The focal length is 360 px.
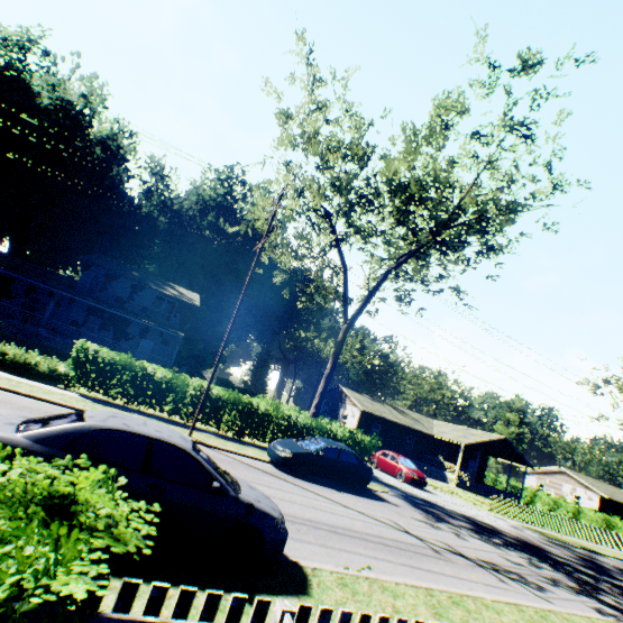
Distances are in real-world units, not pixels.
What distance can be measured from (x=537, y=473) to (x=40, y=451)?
7029 centimetres

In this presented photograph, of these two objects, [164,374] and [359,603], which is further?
[164,374]

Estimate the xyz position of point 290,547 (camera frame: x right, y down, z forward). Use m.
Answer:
(-0.45, 4.80, 7.09)

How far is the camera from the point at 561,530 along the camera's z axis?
2753 centimetres

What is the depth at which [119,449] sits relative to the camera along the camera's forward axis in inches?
194

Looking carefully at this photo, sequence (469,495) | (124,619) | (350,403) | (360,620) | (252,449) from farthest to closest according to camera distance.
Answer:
(350,403) > (469,495) > (252,449) > (360,620) > (124,619)

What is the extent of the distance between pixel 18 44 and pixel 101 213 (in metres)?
22.4

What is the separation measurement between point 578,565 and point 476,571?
1104 centimetres

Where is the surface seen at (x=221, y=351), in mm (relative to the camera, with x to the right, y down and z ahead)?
(-3878, 1751, 15117)

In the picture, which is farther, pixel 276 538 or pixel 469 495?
pixel 469 495

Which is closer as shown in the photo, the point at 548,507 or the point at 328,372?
the point at 328,372

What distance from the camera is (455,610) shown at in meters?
6.64

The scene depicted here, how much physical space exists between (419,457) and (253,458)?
108 ft

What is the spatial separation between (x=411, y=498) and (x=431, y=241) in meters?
14.8

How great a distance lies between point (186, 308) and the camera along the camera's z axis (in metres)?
36.1

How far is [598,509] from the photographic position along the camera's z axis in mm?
49733

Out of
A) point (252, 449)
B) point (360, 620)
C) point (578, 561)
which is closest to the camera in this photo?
point (360, 620)

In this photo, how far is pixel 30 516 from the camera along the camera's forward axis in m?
1.93

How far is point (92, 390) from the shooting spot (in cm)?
1574

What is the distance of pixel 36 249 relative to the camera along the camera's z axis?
4738 centimetres

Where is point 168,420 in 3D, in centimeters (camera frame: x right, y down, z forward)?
(-675, 515, 1637)

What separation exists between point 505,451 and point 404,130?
3674 cm

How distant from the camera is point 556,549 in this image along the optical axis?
18.9 metres
